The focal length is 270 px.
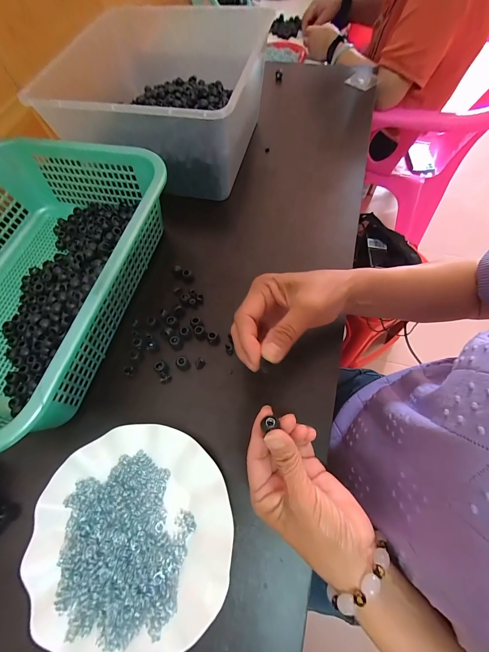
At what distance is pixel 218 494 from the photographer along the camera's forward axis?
25.8cm

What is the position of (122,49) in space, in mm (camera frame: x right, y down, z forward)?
(-224, -506, 497)

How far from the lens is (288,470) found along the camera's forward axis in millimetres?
207

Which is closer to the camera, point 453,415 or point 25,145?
point 453,415

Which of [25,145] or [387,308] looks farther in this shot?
[25,145]

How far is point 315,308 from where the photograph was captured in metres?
0.224

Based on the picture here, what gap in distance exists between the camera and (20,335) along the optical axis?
1.136 feet

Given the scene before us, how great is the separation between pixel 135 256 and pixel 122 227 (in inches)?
2.82

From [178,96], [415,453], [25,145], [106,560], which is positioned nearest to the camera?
[415,453]

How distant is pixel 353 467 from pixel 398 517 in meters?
0.079

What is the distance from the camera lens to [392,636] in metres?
0.180

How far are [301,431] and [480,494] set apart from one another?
0.113 meters

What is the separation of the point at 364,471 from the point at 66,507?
299 mm

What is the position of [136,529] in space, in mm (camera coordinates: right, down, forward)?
(-103, 194, 253)

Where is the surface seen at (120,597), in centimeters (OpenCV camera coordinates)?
(-10.6, 23.2, 22.5)

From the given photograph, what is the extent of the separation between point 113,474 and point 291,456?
0.188 meters

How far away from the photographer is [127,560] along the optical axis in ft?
0.787

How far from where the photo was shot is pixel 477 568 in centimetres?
14.6

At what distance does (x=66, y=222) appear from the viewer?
16.85 inches

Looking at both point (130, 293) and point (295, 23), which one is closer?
point (130, 293)

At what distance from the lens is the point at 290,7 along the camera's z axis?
42.85 inches

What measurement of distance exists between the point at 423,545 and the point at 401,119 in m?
0.949

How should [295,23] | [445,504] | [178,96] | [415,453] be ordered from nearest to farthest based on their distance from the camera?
1. [445,504]
2. [415,453]
3. [178,96]
4. [295,23]
